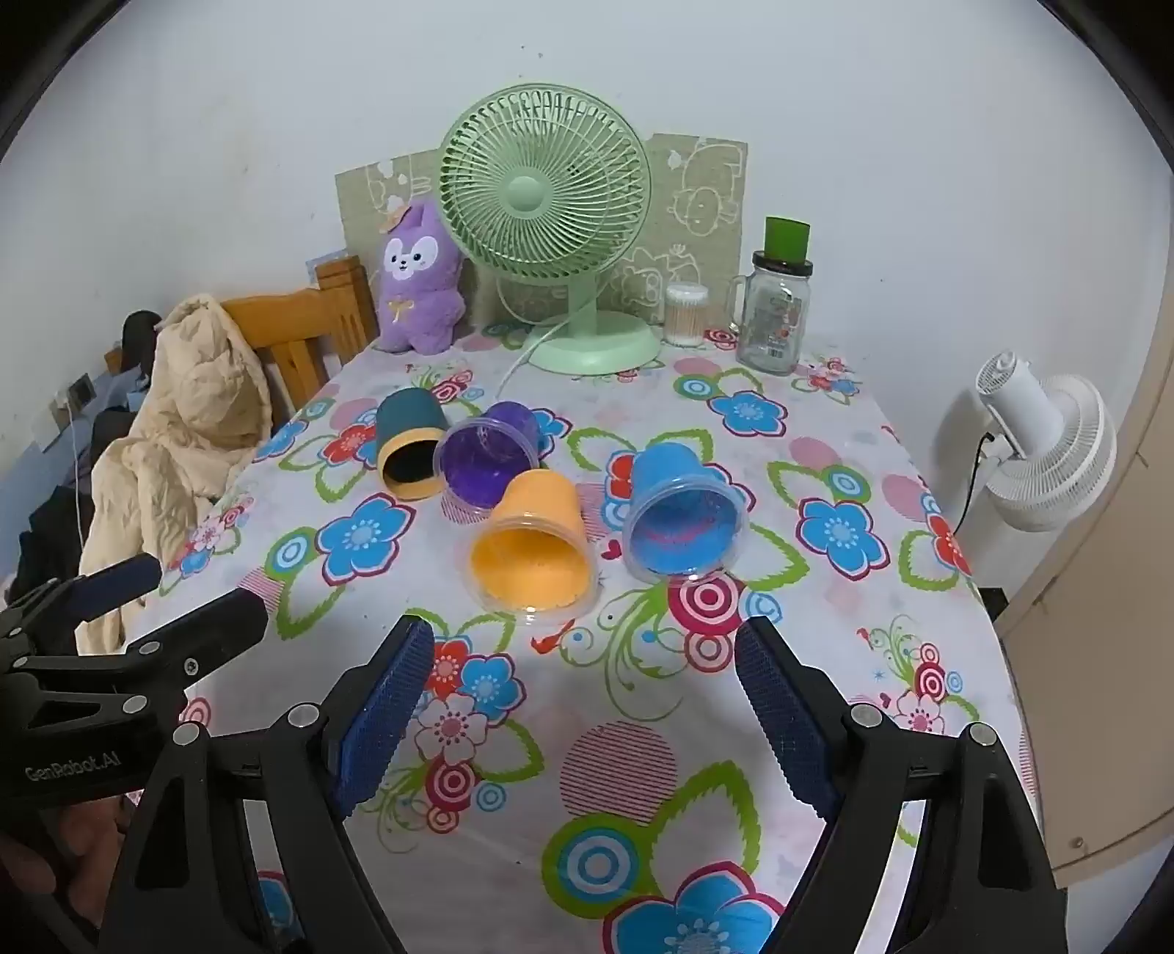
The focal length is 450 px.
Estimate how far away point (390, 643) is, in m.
0.099
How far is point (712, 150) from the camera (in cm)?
44.0
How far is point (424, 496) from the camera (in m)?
0.359
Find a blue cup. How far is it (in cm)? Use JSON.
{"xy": [682, 525], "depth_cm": 31.5}
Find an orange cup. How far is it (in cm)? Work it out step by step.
Pixel: (532, 561)
Edges: (517, 475), (538, 617)
Apparent size = √((538 − 517)² + (617 − 475)²) = 144 px
True size ≈ 9.0 cm
Depth = focal length × true size ÷ apparent size = 450 × 9.0 ÷ 144 = 28.1 cm
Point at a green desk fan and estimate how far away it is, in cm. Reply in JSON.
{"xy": [544, 183], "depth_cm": 32.8}
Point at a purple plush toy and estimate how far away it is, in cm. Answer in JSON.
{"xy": [422, 303], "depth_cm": 53.4}
